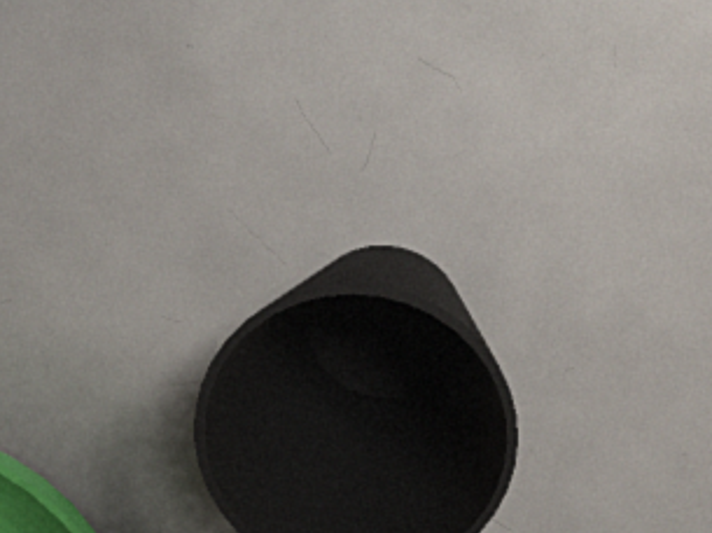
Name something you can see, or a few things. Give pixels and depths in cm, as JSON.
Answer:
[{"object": "cup", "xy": [358, 421], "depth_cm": 34.3}]

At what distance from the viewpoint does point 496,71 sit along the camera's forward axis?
33.2 centimetres

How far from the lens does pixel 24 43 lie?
1.139 ft

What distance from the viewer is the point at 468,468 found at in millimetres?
283

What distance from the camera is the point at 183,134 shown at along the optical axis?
349 mm

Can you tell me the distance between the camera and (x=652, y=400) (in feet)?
1.17

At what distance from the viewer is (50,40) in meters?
0.35

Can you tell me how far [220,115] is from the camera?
346mm
